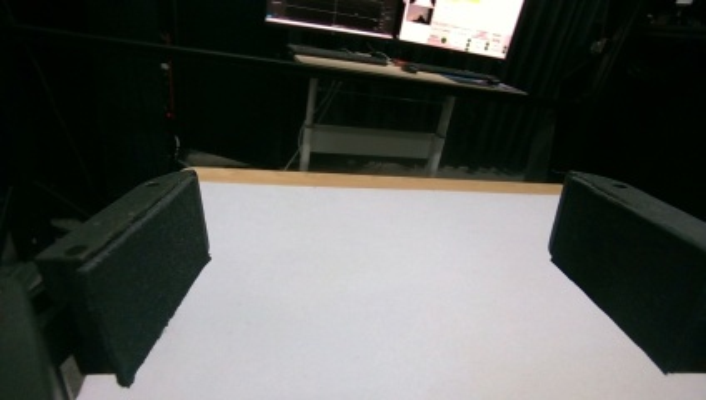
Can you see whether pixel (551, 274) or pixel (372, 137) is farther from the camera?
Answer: pixel (372, 137)
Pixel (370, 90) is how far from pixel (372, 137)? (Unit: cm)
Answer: 42 cm
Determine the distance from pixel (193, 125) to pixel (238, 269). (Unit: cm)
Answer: 202 cm
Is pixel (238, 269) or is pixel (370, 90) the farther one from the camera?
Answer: pixel (370, 90)
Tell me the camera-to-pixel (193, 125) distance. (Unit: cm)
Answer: 213 cm
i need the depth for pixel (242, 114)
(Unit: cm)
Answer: 210 cm
